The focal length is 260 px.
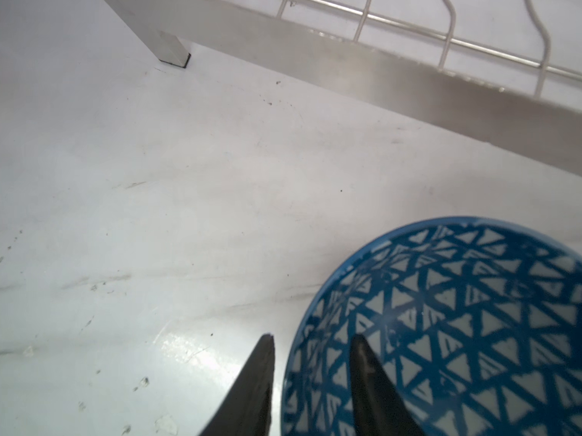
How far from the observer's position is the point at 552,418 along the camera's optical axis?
96mm

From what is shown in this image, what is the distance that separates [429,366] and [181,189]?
16.1 centimetres

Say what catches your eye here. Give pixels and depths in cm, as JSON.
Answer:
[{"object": "blue-triangle bowl", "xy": [508, 322], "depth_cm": 10.7}]

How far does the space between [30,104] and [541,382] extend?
0.323 m

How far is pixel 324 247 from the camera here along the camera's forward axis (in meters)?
0.143

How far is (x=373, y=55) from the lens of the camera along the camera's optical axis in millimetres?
79

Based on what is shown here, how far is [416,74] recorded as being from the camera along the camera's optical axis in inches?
3.09

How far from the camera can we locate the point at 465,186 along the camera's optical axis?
13.3 cm

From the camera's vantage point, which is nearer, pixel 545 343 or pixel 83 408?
pixel 545 343

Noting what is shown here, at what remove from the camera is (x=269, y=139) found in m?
0.154

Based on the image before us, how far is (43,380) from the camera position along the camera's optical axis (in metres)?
0.165

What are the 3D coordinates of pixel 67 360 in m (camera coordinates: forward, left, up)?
(0.164, 0.129, -0.077)

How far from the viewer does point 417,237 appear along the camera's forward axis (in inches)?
3.37

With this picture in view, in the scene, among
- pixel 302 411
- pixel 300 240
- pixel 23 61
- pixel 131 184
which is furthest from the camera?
pixel 23 61

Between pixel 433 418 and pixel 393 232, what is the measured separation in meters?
0.094

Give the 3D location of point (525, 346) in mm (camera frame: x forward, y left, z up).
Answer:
(104, -99, -51)

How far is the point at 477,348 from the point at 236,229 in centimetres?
13.4

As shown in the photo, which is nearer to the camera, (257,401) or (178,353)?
(257,401)
